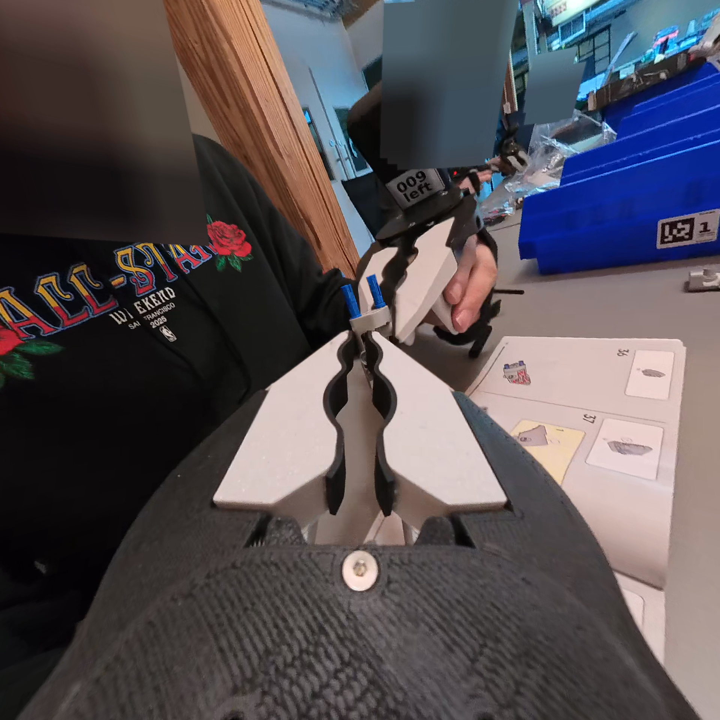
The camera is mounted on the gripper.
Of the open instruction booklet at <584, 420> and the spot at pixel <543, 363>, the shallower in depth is the open instruction booklet at <584, 420>.
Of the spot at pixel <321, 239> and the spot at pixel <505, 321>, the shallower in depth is the spot at pixel <505, 321>.
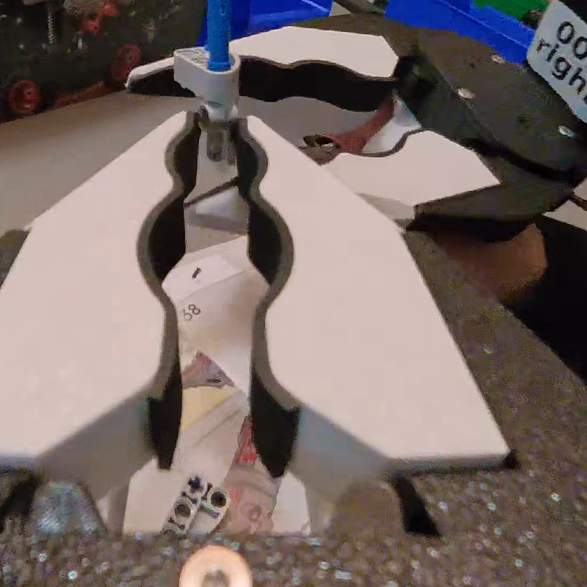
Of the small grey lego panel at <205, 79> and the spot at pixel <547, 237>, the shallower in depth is the small grey lego panel at <205, 79>.
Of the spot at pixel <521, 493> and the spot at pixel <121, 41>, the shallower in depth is the spot at pixel <521, 493>.
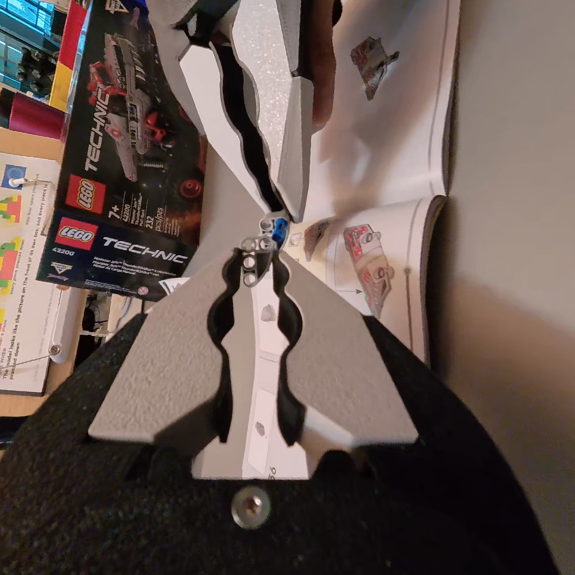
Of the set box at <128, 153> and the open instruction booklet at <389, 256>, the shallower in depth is the open instruction booklet.
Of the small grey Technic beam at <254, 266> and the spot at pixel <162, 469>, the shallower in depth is the spot at pixel <162, 469>.
